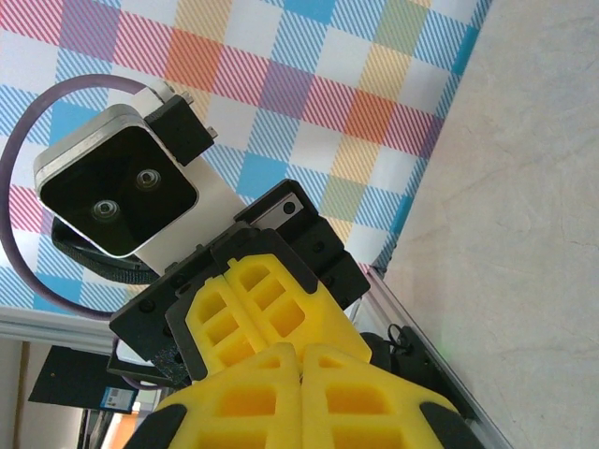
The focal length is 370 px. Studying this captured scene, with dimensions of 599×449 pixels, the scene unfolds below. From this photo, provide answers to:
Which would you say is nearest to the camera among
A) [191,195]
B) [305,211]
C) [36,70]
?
[191,195]

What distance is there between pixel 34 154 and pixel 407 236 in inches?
28.03

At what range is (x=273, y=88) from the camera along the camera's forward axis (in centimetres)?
68.9

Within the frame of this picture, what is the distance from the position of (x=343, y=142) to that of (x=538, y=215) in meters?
0.392

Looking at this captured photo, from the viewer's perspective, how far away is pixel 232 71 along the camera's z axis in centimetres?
67.0

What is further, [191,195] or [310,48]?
[310,48]

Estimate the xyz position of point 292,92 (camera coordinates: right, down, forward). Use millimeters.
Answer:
(-5, -254, 696)

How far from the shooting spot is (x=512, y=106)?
0.521 m

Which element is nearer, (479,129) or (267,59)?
(479,129)

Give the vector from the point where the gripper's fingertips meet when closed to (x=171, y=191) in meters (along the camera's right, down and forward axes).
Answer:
(-0.050, -0.049, 0.053)

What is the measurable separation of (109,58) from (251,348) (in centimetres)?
69.1

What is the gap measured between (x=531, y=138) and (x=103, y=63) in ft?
2.245

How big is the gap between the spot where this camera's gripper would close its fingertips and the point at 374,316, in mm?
709

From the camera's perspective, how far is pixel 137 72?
64.8cm

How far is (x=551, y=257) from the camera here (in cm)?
40.9

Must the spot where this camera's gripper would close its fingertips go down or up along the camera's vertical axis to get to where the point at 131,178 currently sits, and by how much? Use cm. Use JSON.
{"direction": "up", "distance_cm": 5.3}

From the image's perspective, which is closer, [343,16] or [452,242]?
[452,242]

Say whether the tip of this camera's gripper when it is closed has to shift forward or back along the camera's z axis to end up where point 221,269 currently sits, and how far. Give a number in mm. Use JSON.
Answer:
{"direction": "forward", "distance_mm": 55}

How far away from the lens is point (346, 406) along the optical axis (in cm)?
7.2

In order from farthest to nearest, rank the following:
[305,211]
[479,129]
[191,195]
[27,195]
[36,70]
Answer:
1. [27,195]
2. [36,70]
3. [479,129]
4. [305,211]
5. [191,195]

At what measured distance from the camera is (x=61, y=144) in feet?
0.441

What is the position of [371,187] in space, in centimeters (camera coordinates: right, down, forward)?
(16.1, -8.1, 78.1)

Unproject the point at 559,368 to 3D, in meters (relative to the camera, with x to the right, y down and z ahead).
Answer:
(0.271, 0.146, 0.373)

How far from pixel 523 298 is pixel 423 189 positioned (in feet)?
1.018

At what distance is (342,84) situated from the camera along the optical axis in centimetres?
70.4

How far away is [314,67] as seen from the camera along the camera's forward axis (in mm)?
688

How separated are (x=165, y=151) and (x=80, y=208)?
0.038m
